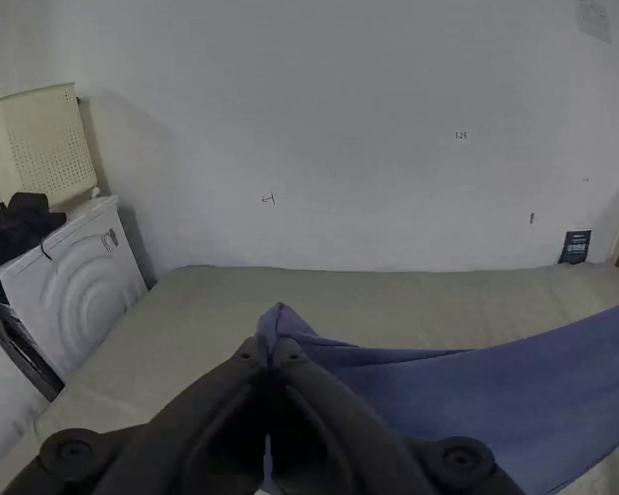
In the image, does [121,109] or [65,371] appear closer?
[65,371]

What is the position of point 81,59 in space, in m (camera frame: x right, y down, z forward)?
(-0.929, -0.778, 0.708)

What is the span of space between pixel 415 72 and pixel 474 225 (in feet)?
1.771

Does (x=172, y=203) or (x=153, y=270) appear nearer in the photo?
(x=172, y=203)

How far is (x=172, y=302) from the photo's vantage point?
2.831 feet

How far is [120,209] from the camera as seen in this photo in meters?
1.049

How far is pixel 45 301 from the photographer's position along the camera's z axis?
568 mm

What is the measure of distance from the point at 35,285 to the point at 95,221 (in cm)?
32.9

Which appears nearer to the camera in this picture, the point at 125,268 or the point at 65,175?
the point at 65,175

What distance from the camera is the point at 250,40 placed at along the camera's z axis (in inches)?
26.81

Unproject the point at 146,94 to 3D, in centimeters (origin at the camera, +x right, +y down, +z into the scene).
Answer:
(-57.6, -55.3, 78.8)

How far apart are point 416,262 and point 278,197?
0.545m

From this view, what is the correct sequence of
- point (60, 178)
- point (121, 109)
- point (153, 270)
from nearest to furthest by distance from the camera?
point (60, 178), point (121, 109), point (153, 270)

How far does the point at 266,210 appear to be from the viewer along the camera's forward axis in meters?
0.964

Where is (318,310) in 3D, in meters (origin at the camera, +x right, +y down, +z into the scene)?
(0.029, 0.185, 0.819)

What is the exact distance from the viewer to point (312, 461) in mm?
69

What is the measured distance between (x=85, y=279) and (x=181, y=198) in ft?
1.560

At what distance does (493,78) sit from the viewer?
0.640 meters

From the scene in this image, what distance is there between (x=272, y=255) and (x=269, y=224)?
127 mm

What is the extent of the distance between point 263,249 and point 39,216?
80.0cm

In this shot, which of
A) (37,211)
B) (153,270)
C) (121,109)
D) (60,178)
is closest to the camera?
(37,211)

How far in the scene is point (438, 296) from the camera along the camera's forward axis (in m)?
0.820

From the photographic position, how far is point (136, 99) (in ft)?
2.625
